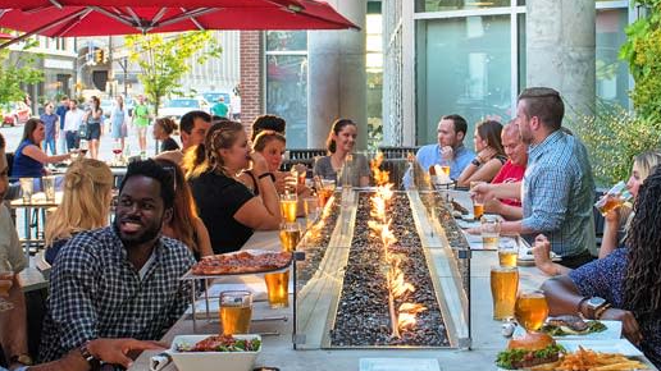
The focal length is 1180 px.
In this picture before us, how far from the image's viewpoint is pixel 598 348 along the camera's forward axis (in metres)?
3.59

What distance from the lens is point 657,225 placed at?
4.06 meters

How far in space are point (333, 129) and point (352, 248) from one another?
6.64m

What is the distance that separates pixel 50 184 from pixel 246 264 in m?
6.17

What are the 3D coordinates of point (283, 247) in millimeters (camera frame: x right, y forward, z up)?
(-217, 5564, -290)

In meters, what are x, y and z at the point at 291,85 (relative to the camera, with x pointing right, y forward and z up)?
(-0.85, 26.01, 2.21)

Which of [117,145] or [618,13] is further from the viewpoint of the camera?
[117,145]

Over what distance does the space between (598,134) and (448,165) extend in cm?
187

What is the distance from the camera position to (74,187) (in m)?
5.88

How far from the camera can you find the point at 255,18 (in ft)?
32.4

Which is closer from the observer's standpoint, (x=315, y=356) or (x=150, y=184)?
(x=315, y=356)

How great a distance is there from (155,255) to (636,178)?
2.28m

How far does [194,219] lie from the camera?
6.13 meters

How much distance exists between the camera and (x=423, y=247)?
478 centimetres

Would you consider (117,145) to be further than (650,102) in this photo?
Yes

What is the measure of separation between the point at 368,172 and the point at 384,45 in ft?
55.2

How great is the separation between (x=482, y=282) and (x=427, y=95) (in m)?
11.5

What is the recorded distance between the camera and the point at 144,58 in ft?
96.8

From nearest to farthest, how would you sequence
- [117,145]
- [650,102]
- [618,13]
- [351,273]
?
1. [351,273]
2. [650,102]
3. [618,13]
4. [117,145]

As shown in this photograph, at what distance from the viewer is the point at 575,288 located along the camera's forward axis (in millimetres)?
4331

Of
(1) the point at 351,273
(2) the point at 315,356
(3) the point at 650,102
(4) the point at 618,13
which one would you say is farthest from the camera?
(4) the point at 618,13

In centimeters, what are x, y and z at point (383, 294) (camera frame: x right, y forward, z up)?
(18, 408, -38)

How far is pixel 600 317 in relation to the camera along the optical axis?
4066mm
